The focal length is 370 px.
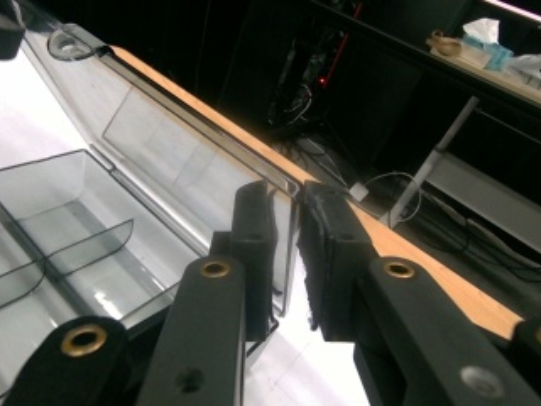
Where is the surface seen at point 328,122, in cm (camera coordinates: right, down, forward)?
(30.8, -42.7, 196.8)

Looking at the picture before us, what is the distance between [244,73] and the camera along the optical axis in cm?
147.9

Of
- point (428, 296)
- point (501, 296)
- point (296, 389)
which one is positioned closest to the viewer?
point (428, 296)

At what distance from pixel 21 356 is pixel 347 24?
102.3 centimetres

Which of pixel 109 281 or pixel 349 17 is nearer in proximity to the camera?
pixel 109 281

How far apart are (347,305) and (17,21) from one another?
0.213m

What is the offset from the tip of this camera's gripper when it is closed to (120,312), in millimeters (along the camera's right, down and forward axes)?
(-95, 59, 105)

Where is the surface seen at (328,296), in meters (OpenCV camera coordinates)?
(0.013, 0.020, 0.080)

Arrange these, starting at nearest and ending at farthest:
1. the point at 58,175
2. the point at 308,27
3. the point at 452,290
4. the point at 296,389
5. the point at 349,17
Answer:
the point at 296,389, the point at 58,175, the point at 452,290, the point at 349,17, the point at 308,27

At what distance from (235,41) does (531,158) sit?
1.159 m

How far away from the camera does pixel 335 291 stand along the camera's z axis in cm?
7.9

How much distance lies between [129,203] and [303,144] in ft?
5.882

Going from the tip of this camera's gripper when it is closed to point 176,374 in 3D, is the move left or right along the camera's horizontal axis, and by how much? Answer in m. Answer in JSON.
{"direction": "left", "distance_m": 0.017}

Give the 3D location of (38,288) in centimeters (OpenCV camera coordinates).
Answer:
(-13.7, 5.0, 21.1)

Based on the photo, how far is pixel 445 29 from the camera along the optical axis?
4.256 feet

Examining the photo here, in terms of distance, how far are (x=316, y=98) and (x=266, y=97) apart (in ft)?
1.474

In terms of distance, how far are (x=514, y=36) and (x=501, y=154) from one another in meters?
0.403

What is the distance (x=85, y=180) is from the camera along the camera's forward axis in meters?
0.264

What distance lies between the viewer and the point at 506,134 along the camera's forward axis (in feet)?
4.417

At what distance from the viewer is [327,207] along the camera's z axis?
9.3cm

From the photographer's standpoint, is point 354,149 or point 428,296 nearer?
point 428,296

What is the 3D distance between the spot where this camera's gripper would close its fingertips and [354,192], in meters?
1.659

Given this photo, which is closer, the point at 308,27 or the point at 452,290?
the point at 452,290

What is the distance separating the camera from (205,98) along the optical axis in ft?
4.928

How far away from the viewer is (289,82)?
180.6 centimetres

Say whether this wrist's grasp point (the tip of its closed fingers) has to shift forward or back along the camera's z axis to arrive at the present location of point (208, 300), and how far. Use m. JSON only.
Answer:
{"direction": "back", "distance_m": 0.051}

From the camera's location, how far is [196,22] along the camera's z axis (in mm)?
1288
